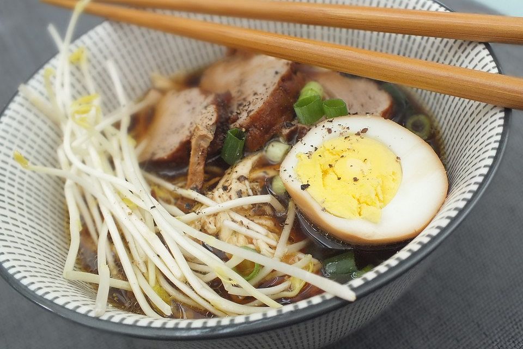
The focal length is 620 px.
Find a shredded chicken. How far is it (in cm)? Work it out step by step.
Position in the image: (234, 191)
Edges: (233, 166), (242, 245)
Apparent size = sqrt((242 - 233)^2 + (245 - 166)^2) = 80 px
Actual size: about 2.7 cm
Distance = focal length * actual size / apparent size = 620 * 2.7 / 80 = 20.9 cm
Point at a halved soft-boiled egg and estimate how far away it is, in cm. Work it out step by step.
Position in the image: (365, 179)
Edges: (281, 163), (445, 196)
Apparent size = sqrt((445 - 281)^2 + (196 - 163)^2) = 167 px
Actual size: about 5.2 cm
Distance = focal length * actual size / apparent size = 620 * 5.2 / 167 = 19.3 cm
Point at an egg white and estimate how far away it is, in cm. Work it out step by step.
Position in the image: (409, 192)
Edges: (281, 162), (445, 197)
Apparent size = sqrt((445 - 281)^2 + (197 - 162)^2) = 168 px
Actual size: about 5.1 cm
Distance = focal length * actual size / apparent size = 620 * 5.1 / 168 = 18.8 cm
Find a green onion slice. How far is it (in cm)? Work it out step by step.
Position in the image: (233, 146)
Edges: (229, 164), (238, 128)
Apparent size = sqrt((238 - 229)^2 + (164 - 128)^2) = 37 px
Actual size: about 1.3 cm
Distance = focal length * actual size / apparent size = 620 * 1.3 / 37 = 21.8 cm
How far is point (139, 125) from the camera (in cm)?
26.6
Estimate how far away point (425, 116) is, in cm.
23.0
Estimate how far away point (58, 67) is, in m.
0.247
